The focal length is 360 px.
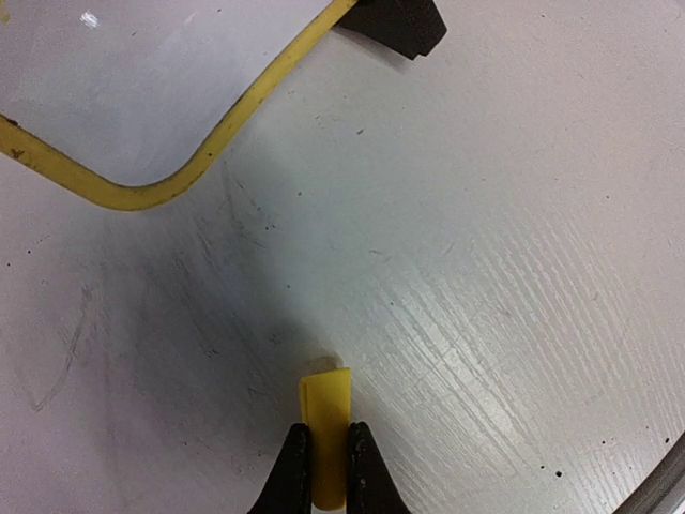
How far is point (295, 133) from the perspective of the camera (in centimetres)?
10.5

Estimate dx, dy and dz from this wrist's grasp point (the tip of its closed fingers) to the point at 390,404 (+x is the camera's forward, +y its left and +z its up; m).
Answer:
(0.005, -0.016, 0.007)

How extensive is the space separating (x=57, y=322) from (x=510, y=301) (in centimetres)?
15.1

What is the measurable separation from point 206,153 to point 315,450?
0.261 ft

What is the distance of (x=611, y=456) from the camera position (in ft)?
0.312

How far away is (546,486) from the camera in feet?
0.311

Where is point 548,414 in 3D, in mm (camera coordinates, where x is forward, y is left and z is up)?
(97, -71, -54)

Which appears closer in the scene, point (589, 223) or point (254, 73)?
point (254, 73)

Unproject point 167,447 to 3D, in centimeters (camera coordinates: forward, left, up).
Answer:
(9.8, 5.3, -6.3)

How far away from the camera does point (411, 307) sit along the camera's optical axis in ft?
0.330

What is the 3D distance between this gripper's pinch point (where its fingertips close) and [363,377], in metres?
0.019

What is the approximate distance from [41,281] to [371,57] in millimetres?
140

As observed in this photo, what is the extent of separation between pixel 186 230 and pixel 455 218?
80 millimetres

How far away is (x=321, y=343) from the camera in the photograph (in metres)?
0.100

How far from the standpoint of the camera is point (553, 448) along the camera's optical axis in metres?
0.096

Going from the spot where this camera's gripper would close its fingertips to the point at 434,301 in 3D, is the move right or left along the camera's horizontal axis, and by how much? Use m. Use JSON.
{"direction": "right", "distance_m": 0.028}

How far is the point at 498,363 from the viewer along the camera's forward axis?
0.099 meters

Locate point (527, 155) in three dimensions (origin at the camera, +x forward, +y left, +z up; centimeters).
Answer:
(10.4, -6.3, 3.1)

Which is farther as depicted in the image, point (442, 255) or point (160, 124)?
point (442, 255)

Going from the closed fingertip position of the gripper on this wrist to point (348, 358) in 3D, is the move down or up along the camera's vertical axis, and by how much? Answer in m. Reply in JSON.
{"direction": "up", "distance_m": 0.021}

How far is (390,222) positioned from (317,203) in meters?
0.021

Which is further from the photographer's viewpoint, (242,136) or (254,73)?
(242,136)

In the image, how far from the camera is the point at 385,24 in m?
0.091

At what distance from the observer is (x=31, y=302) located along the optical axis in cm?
10.2

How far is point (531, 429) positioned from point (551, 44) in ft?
0.459
